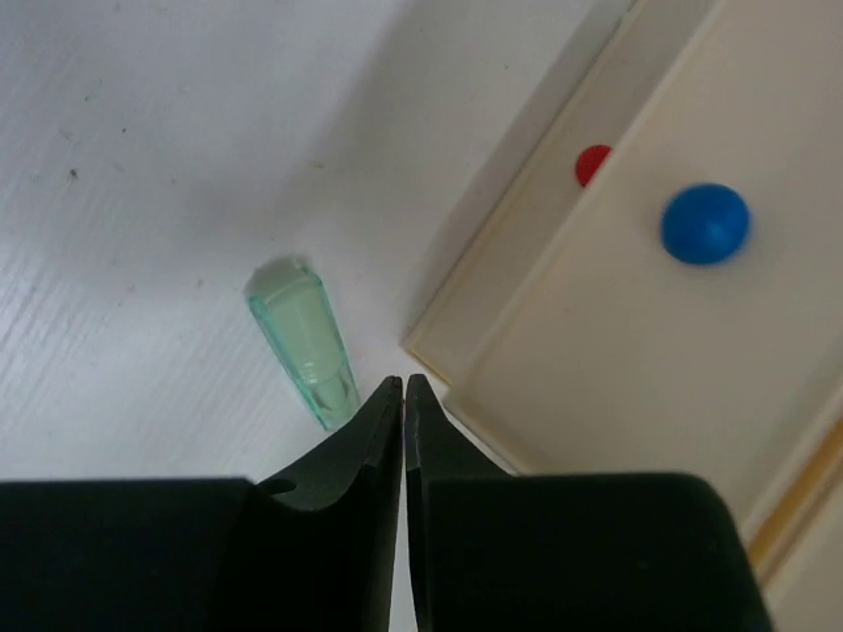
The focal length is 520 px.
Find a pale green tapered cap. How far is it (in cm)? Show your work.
Position in the image: (303, 342)
Edge pixels: (279, 359), (336, 326)
Span in the image = √((336 − 279)² + (359 − 326)²) = 66 px
Real span ≈ 2.6 cm
Distance from the camera = focal length × real span / span in the image = 520 × 2.6 / 66 = 20.5 cm
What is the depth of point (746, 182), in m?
0.124
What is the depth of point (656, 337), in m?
0.123
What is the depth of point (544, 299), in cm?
14.3
